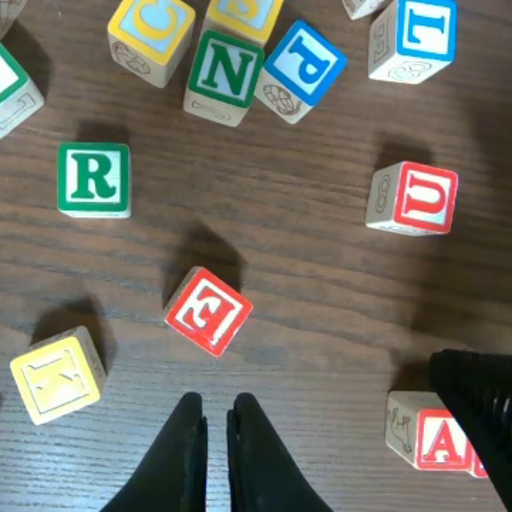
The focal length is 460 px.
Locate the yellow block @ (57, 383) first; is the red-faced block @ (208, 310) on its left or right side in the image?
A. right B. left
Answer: A. right
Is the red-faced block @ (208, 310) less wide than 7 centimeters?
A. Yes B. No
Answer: A. Yes
